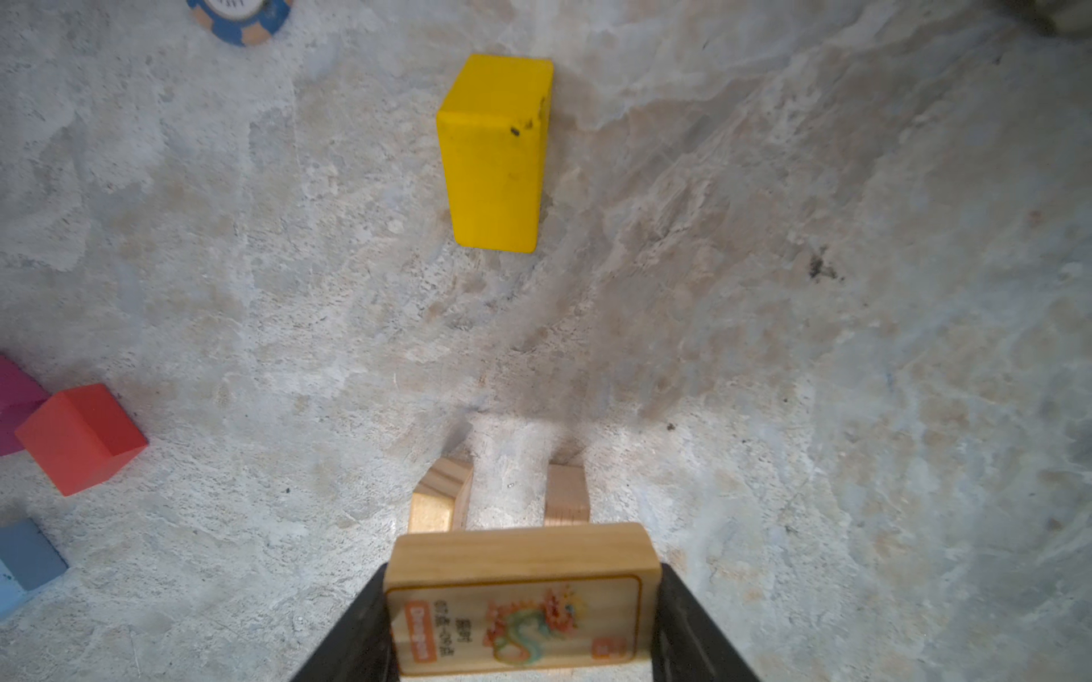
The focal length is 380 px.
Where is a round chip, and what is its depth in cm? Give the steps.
Pixel: (244, 22)
Edge pixels: (198, 23), (283, 23)
Size in pixels = 283 - 198 = 85 px
Physical size: about 3.0 cm
Depth = focal length * physical size / size in pixels = 380 * 3.0 / 85 = 13.4 cm
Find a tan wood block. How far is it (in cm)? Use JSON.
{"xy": [517, 598], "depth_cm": 8.5}
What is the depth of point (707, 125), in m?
0.127
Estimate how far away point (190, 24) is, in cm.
13.6
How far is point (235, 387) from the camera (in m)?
0.157
